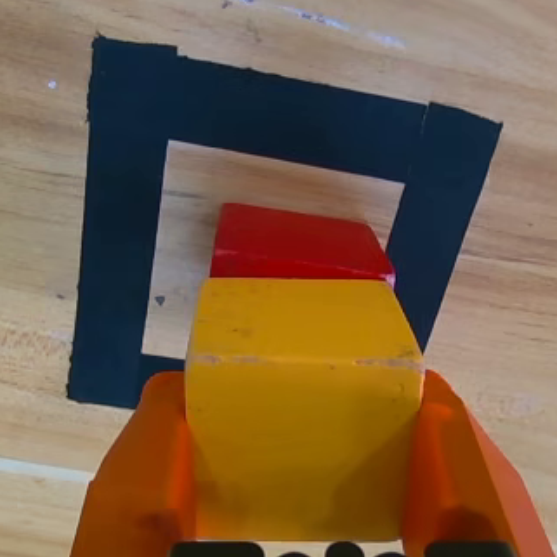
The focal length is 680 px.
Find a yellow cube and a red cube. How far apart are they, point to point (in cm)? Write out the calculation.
Yellow cube: at (302, 405), depth ~ 12.2 cm
Red cube: at (299, 247), depth ~ 15.4 cm
Gap in the image plane ~ 3.3 cm
Depth gap = 15.4 - 12.2 = 3.2 cm
Total distance = sqrt(gap in the image plane**2 + depth gap**2) = sqrt(3.3**2 + 3.2**2) = 4.6 cm
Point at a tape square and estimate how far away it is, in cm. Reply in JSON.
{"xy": [117, 240], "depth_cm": 18.5}
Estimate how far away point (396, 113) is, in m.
0.169
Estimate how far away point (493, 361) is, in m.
0.202
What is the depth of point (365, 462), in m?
0.128
